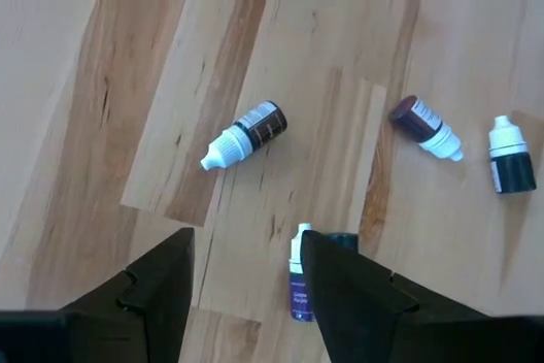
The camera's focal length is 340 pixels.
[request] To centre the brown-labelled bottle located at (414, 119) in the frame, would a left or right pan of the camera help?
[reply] right
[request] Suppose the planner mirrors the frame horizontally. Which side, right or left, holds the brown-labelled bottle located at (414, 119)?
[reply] left
